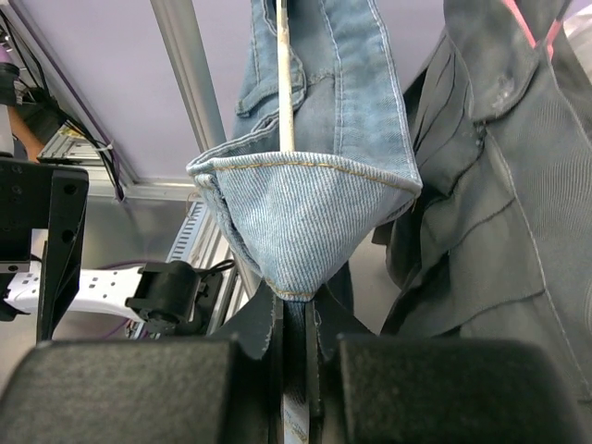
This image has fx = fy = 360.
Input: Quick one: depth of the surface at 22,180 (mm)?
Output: 238
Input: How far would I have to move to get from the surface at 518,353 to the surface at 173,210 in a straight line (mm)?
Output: 764
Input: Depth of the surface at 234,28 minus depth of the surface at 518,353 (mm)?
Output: 458
